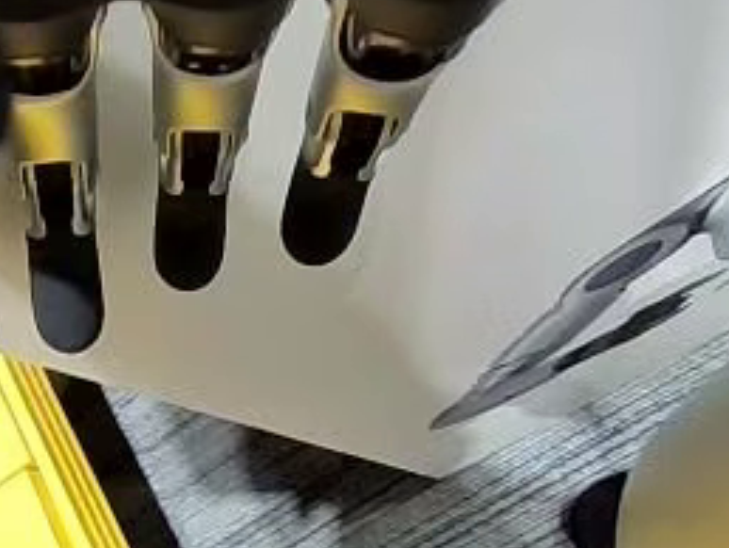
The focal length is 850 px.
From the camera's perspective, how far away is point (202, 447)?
25.11 inches

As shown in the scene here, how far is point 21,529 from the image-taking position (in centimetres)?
43.4

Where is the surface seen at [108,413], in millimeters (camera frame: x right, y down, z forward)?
(-204, 110, 660)

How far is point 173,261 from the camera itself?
154mm

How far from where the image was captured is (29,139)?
117 millimetres

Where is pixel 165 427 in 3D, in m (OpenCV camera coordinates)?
(-0.153, 0.118, 0.648)

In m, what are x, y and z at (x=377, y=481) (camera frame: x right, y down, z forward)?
(0.010, 0.143, 0.597)

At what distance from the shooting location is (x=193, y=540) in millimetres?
624

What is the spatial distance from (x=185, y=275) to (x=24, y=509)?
0.344 meters

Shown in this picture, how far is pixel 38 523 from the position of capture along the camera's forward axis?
0.434 metres

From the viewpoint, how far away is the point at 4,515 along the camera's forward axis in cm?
43.7

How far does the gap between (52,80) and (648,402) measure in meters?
0.514

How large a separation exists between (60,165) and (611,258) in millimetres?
254

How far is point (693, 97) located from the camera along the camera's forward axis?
261 mm

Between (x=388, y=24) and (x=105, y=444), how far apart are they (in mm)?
611

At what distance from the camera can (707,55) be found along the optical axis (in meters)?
0.246
